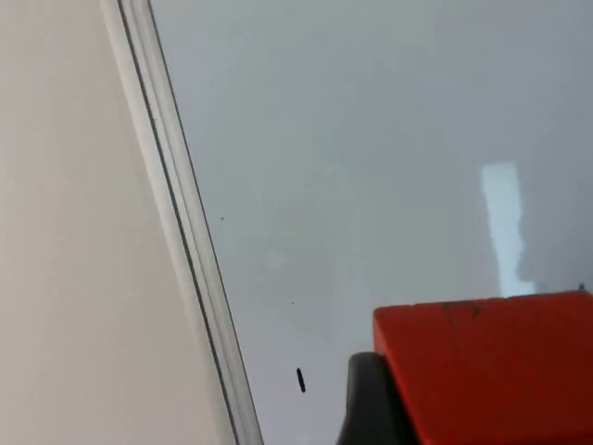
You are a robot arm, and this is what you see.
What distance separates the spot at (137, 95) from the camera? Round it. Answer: 0.24 m
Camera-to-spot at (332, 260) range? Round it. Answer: 0.25 m
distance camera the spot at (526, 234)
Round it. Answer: 0.26 m
